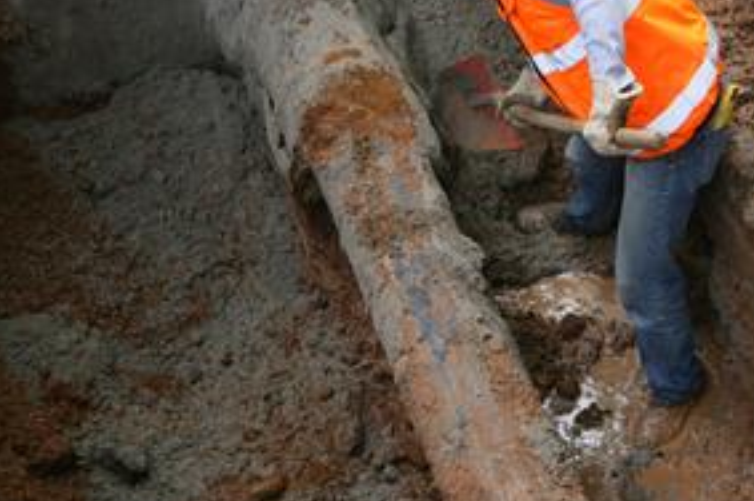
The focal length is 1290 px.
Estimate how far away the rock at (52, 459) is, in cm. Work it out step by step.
Endpoints: (30, 472), (76, 448)
True size ≈ 15.7 cm
Apparent size = √((76 - 30)² + (472 - 448)²) = 52 px
Depth = focal length × true size / apparent size = 1290 × 15.7 / 52 = 389.5 cm
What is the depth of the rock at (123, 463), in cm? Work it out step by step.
Endpoints: (95, 458), (151, 472)
True size ≈ 17.6 cm
Apparent size = √((151 - 95)² + (472 - 458)²) = 58 px
Depth = focal length × true size / apparent size = 1290 × 17.6 / 58 = 391.4 cm
